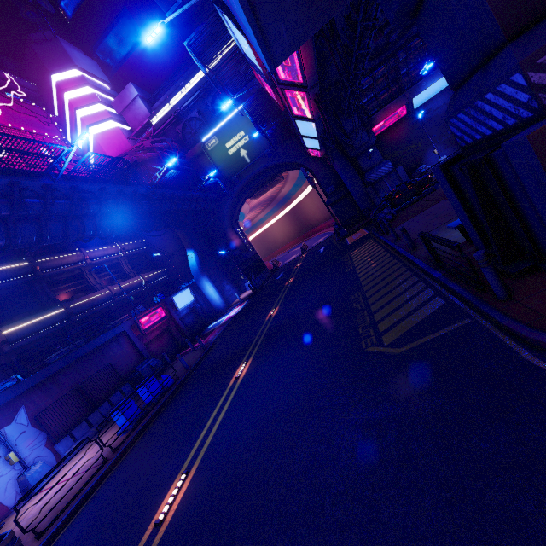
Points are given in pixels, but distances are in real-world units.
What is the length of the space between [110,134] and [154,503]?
137 ft

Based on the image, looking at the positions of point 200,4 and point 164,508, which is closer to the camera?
point 164,508

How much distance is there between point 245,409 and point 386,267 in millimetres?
8189

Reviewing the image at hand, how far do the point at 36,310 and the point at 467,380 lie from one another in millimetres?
28697

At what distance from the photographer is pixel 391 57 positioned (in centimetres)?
2648

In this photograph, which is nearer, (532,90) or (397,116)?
(532,90)

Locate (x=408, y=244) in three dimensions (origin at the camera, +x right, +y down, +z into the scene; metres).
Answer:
(5.61, -1.19, 11.34)

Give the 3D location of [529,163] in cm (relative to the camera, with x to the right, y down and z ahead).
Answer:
(395, -169, 421)

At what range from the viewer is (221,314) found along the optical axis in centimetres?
3075

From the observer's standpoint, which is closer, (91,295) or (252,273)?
(91,295)

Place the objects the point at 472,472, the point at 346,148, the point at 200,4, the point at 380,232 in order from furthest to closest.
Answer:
the point at 200,4 > the point at 346,148 > the point at 380,232 > the point at 472,472

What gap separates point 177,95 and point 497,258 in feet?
127

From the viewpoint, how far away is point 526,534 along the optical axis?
8.53ft

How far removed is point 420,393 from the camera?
4.81 meters

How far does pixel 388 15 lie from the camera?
6621mm

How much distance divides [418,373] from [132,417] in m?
12.7

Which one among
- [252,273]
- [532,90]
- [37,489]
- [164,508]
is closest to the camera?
[532,90]

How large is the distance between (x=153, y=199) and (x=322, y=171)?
1923 centimetres

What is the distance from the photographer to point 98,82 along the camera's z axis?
3894cm

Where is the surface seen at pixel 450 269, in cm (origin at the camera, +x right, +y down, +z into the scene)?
(510, -11, 782)

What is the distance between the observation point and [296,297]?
17.0 metres

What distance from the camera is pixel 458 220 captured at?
345 inches

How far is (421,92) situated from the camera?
92.5ft
